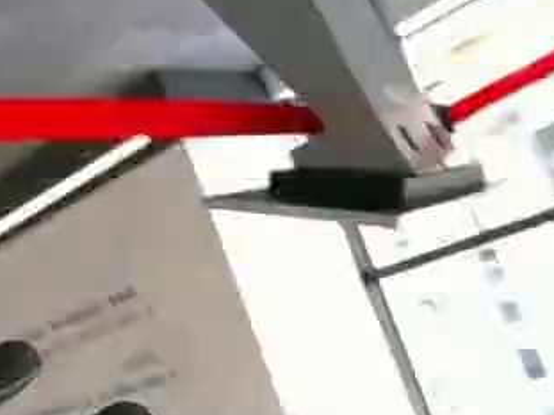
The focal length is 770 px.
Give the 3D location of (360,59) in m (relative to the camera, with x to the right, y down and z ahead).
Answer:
(0.118, -0.221, 1.215)

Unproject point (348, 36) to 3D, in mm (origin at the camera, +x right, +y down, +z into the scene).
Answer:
(100, -258, 1220)

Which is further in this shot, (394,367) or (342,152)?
(394,367)

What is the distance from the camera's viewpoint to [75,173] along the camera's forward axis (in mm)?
3462

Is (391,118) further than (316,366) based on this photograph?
No

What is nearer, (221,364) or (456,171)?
(456,171)

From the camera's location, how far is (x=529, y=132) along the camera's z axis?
11.974ft

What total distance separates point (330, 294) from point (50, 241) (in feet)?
4.403

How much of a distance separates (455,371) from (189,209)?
1.579m

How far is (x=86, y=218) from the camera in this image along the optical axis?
346.2cm

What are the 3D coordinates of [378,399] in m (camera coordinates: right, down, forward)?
(0.450, 0.891, 3.673)

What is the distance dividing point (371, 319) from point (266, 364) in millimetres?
992

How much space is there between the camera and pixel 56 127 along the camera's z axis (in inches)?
32.35

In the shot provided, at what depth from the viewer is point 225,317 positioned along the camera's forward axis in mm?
3126

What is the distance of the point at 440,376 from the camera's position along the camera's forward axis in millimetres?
3912

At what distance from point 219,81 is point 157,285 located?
991 mm

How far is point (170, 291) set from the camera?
10.690 ft

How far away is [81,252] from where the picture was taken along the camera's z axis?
11.430ft

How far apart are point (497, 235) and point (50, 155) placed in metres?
2.083

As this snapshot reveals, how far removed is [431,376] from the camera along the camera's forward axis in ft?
12.896

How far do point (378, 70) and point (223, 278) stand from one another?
198.2 cm
